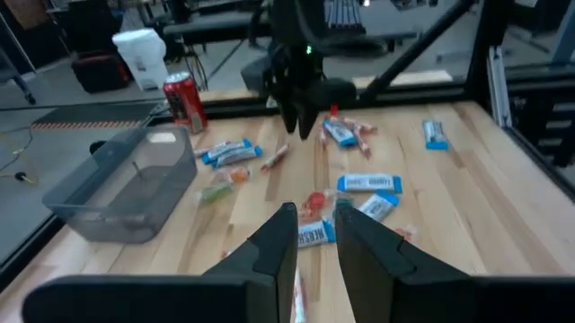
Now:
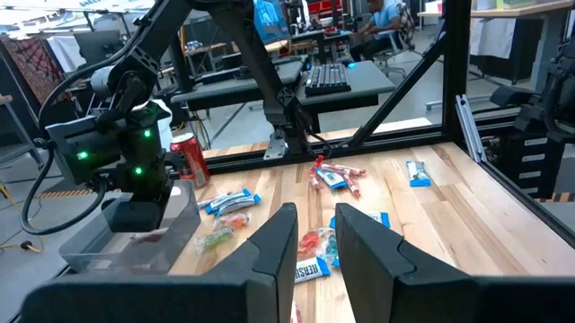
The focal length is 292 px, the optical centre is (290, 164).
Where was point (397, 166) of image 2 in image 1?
[412, 125]
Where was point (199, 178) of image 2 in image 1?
[195, 123]
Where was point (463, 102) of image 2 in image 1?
[496, 57]
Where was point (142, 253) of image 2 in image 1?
[135, 204]
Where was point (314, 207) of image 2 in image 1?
[320, 165]
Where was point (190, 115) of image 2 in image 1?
[186, 50]
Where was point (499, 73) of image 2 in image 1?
[519, 21]
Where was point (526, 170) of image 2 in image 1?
[547, 137]
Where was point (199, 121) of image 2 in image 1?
[195, 57]
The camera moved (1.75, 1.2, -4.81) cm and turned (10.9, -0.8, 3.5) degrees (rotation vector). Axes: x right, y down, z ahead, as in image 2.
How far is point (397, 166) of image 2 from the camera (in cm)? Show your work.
Same point in image 1: (412, 125)
Lens distortion: small
With the camera's turn undone = (412, 125) rotated by (-10.9, 0.8, -3.5) degrees = (415, 173)
Parallax in x = 415 − 397 = 18 px
Pixels from centre = 415 − 290 = 125 px
Depth = (focal length × move right − pixels from centre × move ahead) / parallax = (292 × 1.75 − 125 × (-4.81)) / 18 = (511 − (-601.25)) / 18 = 1112.25 / 18 = 61.8 cm
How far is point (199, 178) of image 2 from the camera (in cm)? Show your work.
Same point in image 1: (195, 123)
Lens distortion: small
With the camera's turn undone = (195, 123) rotated by (-10.9, 0.8, -3.5) degrees = (199, 185)
Parallax in y = 185 − 178 = 7 px, too small to triangulate
Depth by eye ≈ 68.3 cm
